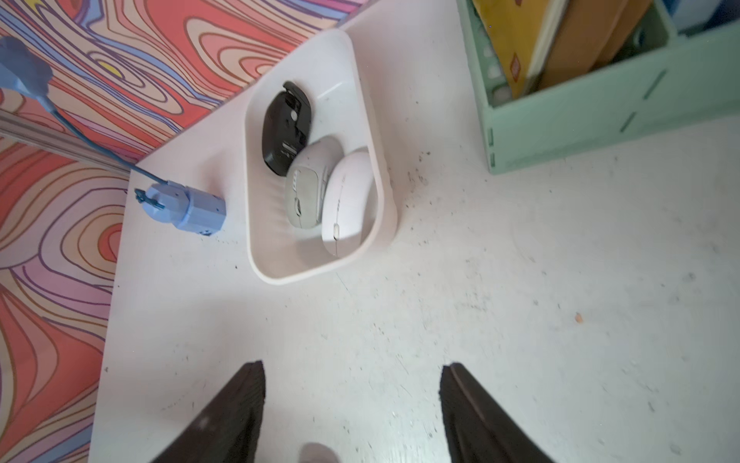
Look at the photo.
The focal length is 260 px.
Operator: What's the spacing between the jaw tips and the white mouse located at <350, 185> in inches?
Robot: about 7.8 inches
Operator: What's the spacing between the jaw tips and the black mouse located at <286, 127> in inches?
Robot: about 11.8 inches
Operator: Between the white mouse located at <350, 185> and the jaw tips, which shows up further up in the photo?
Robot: the white mouse located at <350, 185>
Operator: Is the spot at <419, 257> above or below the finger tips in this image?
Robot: above
